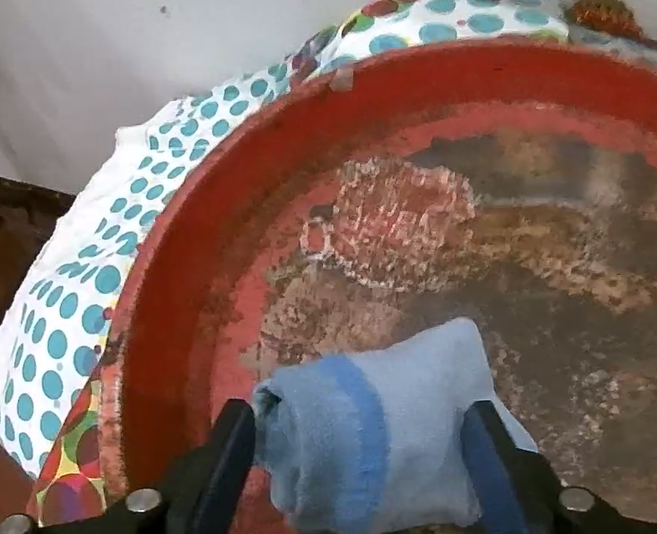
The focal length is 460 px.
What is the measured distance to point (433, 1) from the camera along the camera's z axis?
0.944 feet

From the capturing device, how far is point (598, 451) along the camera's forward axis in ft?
0.414

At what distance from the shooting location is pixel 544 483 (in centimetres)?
7.5

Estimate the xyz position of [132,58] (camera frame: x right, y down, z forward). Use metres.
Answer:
(-0.307, -0.325, 0.618)

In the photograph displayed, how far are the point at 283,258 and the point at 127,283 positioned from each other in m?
0.070

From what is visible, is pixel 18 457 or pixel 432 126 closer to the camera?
pixel 432 126

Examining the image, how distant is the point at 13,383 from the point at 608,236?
0.461 m

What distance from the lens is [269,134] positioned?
209mm

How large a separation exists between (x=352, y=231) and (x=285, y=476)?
12.1cm

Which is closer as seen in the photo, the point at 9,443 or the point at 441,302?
the point at 441,302

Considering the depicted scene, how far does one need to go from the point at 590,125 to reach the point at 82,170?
111.5 centimetres

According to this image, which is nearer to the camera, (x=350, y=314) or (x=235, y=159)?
(x=350, y=314)

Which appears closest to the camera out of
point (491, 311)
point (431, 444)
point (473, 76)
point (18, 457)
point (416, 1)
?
point (431, 444)

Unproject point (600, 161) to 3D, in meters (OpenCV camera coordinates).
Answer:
(0.139, -0.057, 0.205)

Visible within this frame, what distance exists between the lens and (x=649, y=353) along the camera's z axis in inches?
5.58

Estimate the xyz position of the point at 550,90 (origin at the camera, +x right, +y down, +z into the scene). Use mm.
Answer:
(125, -103, 229)

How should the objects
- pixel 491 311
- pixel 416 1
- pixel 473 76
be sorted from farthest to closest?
1. pixel 416 1
2. pixel 473 76
3. pixel 491 311

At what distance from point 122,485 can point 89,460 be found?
0.065m

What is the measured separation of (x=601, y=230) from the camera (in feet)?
0.590

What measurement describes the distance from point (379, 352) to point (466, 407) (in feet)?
0.097

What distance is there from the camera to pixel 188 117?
1.909 feet

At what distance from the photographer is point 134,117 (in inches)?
29.43

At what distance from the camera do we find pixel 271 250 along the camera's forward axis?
0.673ft
